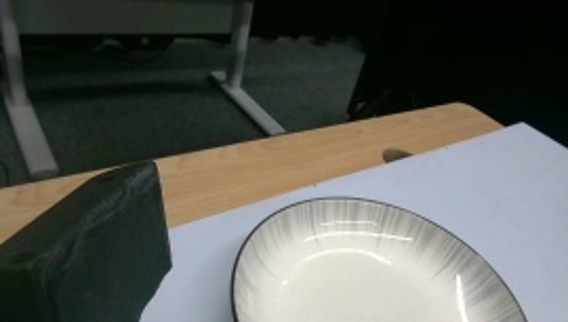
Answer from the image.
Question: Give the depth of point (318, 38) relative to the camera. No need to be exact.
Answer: Roughly 2.6 m.

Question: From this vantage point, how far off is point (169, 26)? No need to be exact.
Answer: Roughly 1.7 m.

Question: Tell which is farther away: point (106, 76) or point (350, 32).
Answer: Point (350, 32).

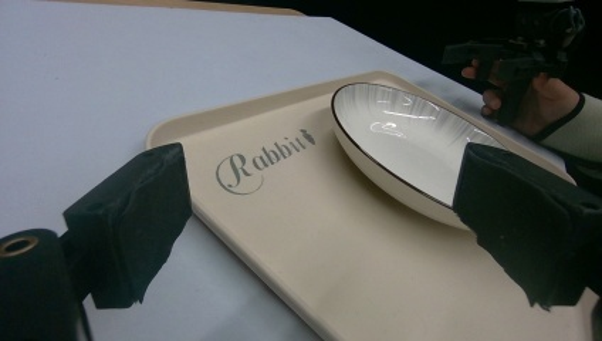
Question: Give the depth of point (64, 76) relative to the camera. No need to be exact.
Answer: Roughly 0.2 m.

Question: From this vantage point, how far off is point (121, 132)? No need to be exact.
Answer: Roughly 0.2 m.

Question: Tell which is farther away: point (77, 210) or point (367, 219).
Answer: Point (367, 219).

